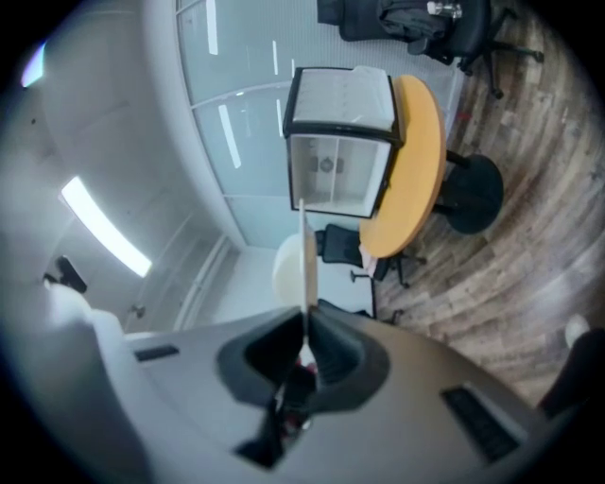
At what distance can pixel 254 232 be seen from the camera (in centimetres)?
215.8

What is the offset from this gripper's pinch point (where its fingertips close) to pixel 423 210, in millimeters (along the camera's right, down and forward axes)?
(345, -135, 228)

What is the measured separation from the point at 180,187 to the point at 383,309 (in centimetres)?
338.9

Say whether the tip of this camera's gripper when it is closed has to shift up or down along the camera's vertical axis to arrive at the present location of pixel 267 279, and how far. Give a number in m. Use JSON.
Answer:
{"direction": "down", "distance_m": 0.596}

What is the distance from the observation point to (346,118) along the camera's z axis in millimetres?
411

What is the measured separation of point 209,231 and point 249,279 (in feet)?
3.919

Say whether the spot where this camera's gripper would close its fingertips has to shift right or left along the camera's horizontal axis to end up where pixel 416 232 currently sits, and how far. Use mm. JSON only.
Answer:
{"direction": "right", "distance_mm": 362}

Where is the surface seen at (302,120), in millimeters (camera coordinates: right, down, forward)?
(-6, -434, 434)

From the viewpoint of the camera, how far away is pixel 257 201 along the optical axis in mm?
1664

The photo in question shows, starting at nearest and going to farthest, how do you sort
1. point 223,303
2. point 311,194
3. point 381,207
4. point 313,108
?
point 313,108
point 381,207
point 311,194
point 223,303

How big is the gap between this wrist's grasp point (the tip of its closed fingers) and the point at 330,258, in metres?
1.638

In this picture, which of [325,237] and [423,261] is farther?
[325,237]

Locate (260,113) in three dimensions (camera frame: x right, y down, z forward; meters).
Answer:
(-0.360, -1.021, 0.914)

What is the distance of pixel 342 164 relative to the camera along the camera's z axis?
2.376 ft

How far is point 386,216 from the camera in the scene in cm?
59.2

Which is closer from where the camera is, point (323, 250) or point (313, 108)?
point (313, 108)

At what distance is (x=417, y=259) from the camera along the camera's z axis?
1.144 metres

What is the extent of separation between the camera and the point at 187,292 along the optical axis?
2.011m

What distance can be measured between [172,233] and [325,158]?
2.472m

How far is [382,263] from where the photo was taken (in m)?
1.198

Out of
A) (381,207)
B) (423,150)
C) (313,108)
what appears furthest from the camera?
(381,207)

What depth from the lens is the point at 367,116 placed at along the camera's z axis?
15.66 inches

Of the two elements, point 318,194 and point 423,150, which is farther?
point 318,194

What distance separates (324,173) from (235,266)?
2248 millimetres

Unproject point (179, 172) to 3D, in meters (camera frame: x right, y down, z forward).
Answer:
(-1.692, -0.897, 1.449)

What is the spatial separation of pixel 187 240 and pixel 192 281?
740 millimetres

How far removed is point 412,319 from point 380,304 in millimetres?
754
